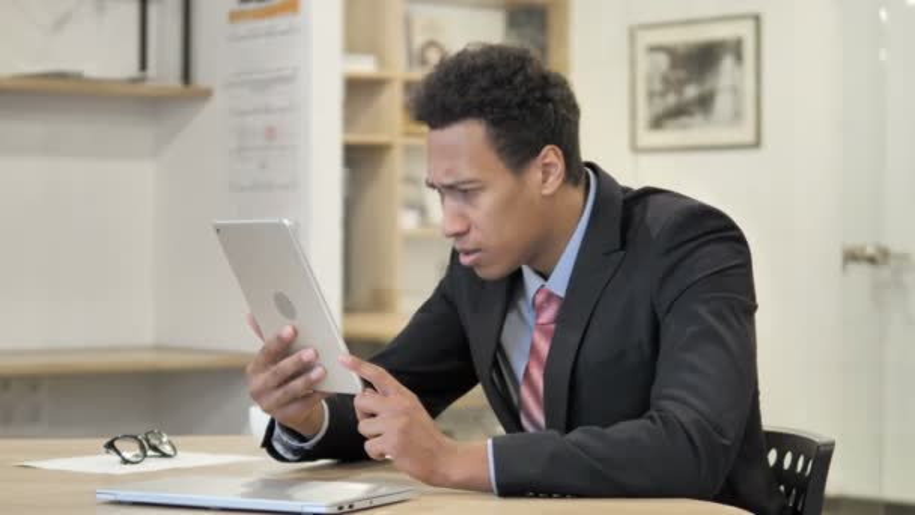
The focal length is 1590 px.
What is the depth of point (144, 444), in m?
2.438
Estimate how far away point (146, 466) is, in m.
2.363
